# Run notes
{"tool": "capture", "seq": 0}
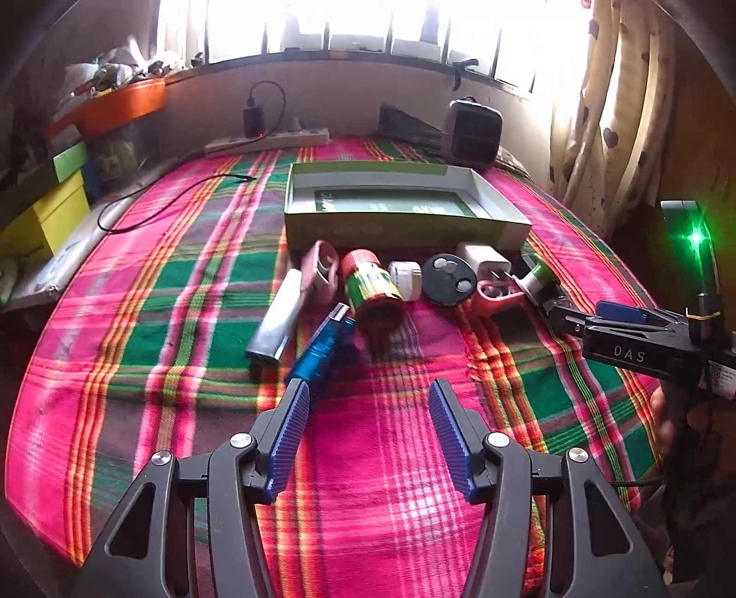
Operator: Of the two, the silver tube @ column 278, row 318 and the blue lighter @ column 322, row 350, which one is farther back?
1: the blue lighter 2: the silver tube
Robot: 2
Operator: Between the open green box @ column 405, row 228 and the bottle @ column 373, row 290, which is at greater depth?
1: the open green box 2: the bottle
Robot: 1
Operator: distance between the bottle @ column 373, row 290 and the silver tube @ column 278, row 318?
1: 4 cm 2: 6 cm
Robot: 2
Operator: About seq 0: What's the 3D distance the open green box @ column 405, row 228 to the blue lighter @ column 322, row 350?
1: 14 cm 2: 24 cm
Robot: 1
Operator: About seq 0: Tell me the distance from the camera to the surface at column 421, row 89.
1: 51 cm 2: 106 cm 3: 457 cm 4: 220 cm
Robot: 1
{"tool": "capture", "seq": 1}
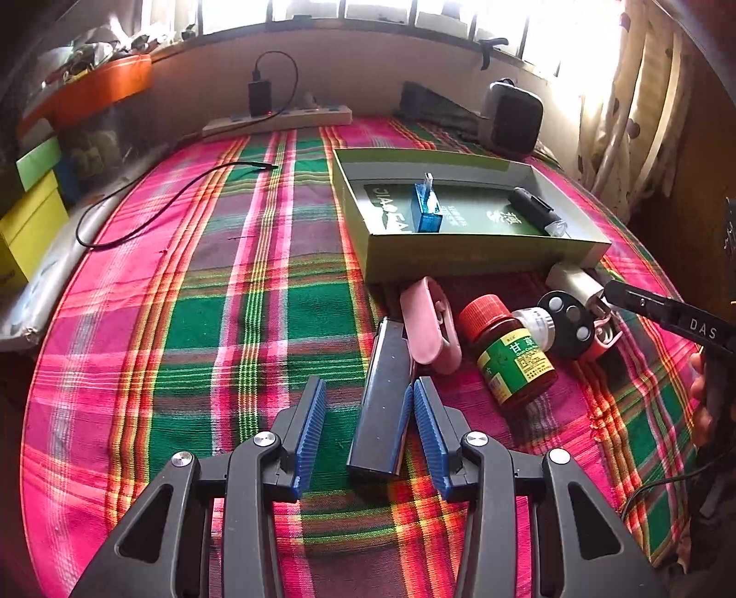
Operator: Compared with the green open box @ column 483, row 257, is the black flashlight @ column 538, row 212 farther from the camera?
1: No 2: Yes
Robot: 2
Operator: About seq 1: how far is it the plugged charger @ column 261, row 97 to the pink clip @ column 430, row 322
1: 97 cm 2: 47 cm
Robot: 2
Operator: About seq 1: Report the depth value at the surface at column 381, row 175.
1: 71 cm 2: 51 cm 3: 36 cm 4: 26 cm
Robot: 4
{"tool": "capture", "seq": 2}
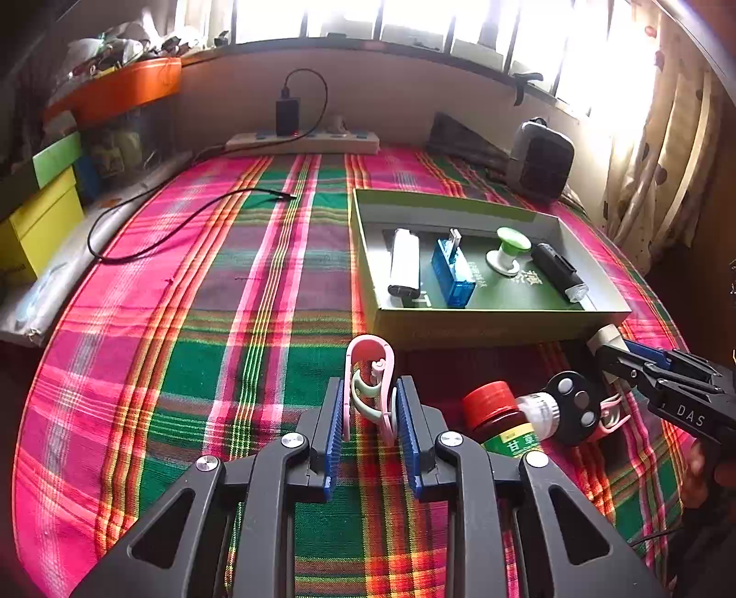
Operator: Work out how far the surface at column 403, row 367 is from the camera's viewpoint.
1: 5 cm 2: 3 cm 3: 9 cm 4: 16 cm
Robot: 4
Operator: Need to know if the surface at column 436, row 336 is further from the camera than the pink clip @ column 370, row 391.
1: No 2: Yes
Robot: 2
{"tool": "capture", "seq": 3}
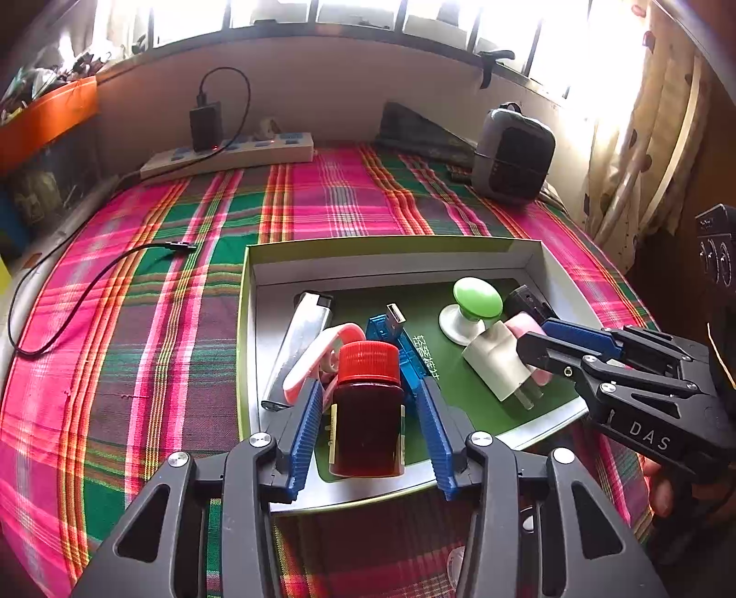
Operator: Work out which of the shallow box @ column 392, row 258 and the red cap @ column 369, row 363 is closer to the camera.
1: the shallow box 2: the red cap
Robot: 2
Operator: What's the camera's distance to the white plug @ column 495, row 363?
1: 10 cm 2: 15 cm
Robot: 2
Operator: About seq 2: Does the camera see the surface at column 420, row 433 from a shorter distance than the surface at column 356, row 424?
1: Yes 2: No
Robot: 1
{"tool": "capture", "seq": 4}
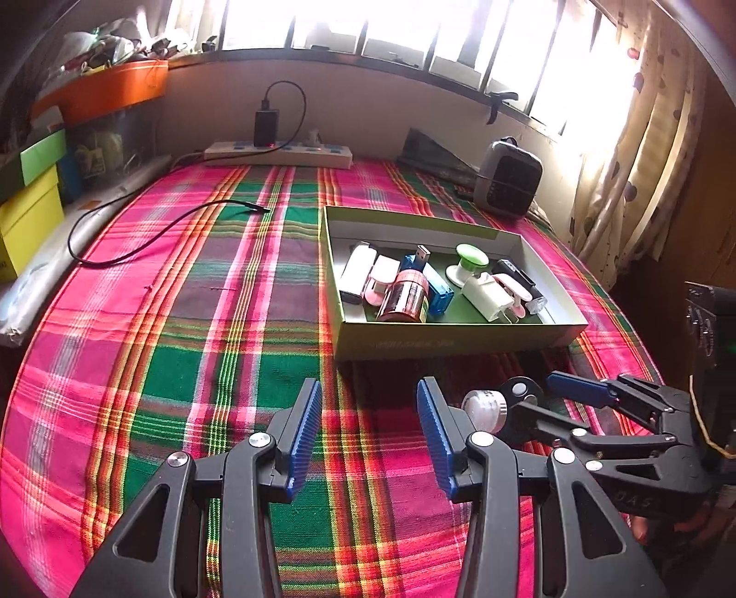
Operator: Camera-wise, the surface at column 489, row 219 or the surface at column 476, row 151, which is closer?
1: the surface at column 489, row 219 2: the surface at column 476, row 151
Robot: 1
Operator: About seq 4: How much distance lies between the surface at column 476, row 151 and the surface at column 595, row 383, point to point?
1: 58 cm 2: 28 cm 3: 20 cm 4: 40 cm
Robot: 1
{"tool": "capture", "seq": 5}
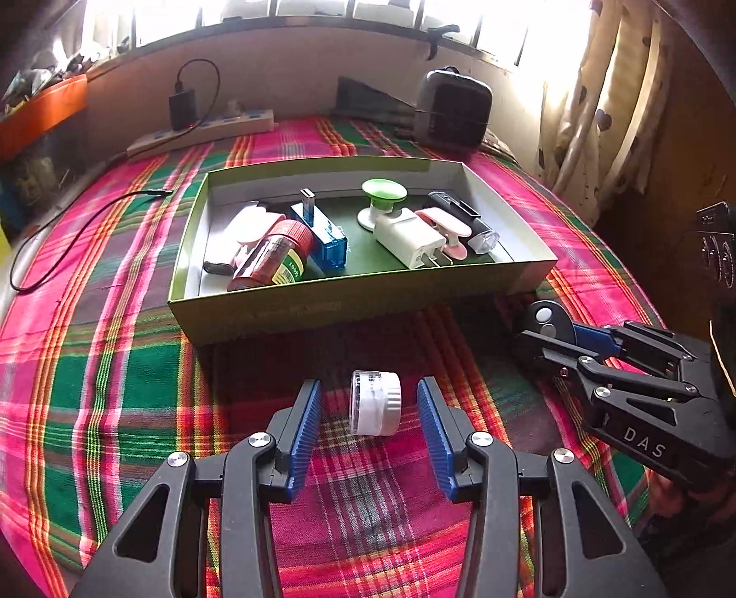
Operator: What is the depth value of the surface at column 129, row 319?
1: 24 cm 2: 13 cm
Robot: 2
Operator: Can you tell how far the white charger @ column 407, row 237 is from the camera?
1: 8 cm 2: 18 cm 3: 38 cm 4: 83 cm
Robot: 2
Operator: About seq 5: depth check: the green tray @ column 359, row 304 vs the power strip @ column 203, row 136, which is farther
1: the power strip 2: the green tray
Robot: 1
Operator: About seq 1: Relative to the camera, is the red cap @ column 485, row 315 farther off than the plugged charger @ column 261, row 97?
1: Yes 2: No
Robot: 2
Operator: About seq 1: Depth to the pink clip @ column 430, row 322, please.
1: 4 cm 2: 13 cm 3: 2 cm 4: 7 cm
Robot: 2
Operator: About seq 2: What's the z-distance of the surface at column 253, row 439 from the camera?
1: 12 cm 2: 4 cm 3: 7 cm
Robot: 1
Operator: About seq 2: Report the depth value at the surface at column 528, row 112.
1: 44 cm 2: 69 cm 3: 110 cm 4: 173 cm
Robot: 1
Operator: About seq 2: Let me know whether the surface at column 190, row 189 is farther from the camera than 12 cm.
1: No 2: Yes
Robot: 2
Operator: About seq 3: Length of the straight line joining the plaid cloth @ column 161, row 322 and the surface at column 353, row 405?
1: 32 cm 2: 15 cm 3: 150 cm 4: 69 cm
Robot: 2
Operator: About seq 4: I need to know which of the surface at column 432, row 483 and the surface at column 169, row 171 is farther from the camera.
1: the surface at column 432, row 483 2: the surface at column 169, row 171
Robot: 2
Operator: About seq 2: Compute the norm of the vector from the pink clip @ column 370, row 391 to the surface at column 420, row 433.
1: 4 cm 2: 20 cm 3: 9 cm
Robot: 1
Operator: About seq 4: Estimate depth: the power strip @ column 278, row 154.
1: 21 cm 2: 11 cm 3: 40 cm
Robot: 3
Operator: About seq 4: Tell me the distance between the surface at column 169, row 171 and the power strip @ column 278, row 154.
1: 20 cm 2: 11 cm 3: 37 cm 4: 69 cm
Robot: 1
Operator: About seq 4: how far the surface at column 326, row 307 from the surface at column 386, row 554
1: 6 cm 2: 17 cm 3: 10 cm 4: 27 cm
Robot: 2
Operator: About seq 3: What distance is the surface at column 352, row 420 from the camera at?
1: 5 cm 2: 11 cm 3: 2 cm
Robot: 2
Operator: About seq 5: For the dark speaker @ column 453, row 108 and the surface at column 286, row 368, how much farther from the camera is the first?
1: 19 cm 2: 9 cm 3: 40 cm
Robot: 1
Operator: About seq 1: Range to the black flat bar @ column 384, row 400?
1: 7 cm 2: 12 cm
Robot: 2
